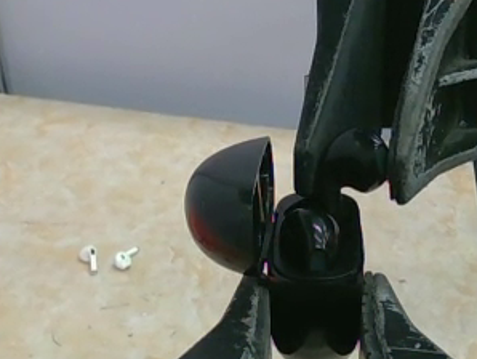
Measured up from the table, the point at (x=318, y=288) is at 29.9 centimeters.
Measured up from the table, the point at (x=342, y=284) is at 29.9 centimeters.
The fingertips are 28.2 centimeters off the table.
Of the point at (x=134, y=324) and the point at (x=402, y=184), the point at (x=402, y=184) is higher.
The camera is 38.0 centimeters above the table.
